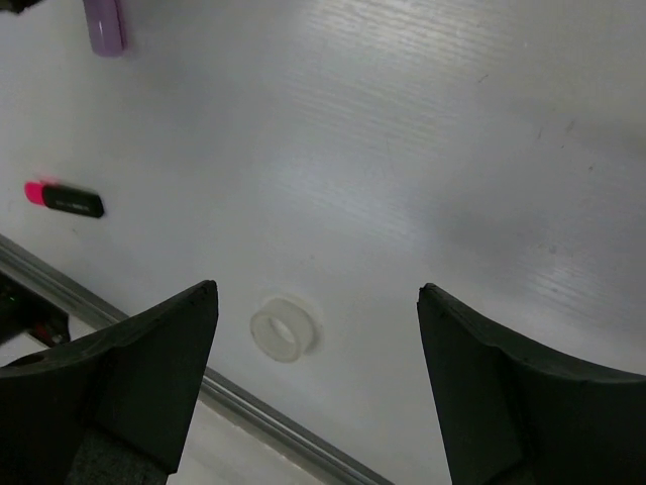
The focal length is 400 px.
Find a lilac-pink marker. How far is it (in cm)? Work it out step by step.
Position in the image: (111, 34)
Opposite edges: (89, 30), (122, 24)
Span in pixels = √((122 - 89)² + (30 - 24)²) = 34 px
True span ≈ 2.3 cm
Distance = focal length × true span / span in pixels = 400 × 2.3 / 34 = 27.1 cm
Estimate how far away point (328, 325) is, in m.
0.314
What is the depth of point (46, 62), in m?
0.340
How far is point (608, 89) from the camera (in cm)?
17.3
